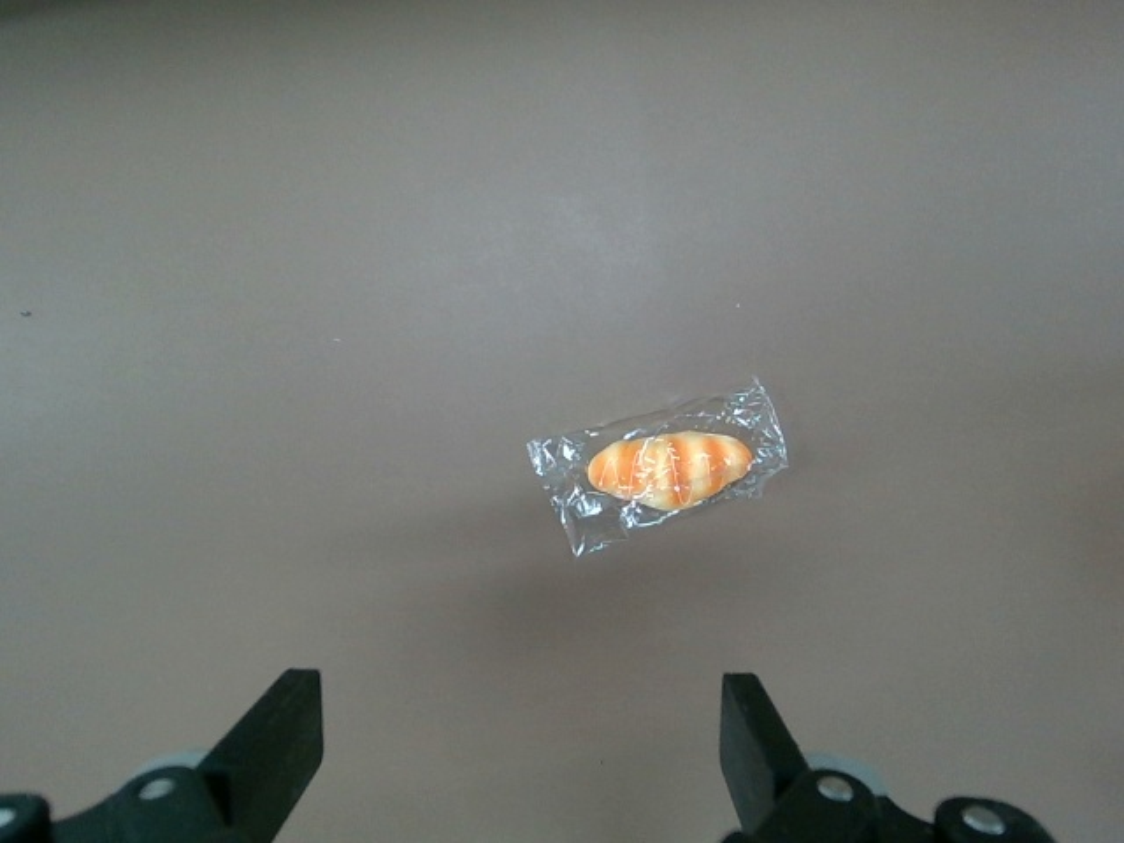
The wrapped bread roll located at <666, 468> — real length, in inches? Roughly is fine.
5

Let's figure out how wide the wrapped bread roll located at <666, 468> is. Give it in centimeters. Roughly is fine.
6

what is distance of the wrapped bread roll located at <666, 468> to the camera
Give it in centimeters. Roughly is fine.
56

